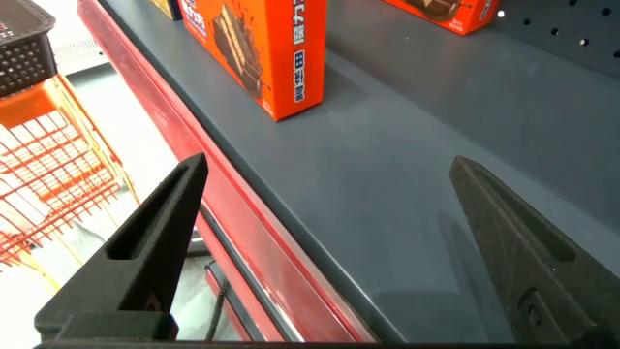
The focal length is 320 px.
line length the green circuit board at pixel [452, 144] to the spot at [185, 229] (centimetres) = Not in frame
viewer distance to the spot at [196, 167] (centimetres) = 10.9
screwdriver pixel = Not found
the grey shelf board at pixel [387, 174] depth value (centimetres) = 14.8
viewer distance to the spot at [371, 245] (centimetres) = 12.5
